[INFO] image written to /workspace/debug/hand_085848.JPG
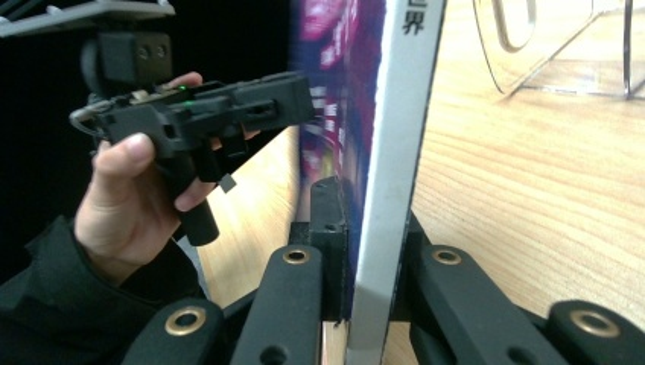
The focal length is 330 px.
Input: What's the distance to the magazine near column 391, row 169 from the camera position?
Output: 2.3 inches.
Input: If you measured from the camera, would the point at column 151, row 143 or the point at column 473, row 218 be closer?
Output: The point at column 151, row 143.
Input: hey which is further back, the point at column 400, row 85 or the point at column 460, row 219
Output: The point at column 460, row 219.
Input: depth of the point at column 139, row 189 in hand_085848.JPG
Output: 8.8 inches.
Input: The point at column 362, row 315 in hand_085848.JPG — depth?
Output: 2.7 inches.
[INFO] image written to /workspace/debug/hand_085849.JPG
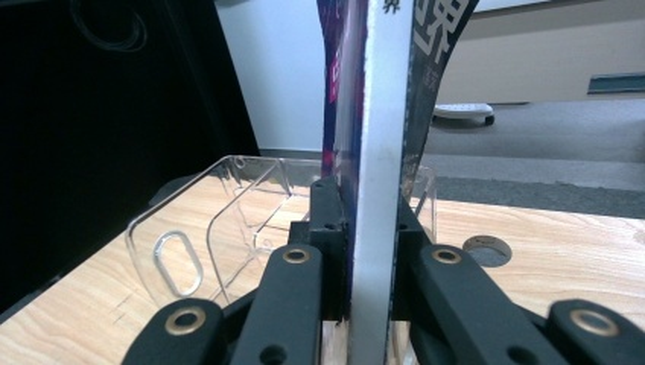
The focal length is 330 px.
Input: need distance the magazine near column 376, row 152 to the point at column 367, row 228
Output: 0.6 inches.
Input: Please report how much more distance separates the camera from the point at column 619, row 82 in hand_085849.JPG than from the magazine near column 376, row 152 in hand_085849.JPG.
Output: 39.7 inches.
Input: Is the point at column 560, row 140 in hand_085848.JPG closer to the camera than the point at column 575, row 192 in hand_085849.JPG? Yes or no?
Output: Yes.
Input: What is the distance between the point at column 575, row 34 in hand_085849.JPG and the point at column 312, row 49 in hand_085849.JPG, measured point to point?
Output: 38.2 inches.
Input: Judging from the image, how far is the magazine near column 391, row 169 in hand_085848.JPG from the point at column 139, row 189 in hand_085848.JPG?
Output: 8.5 inches.
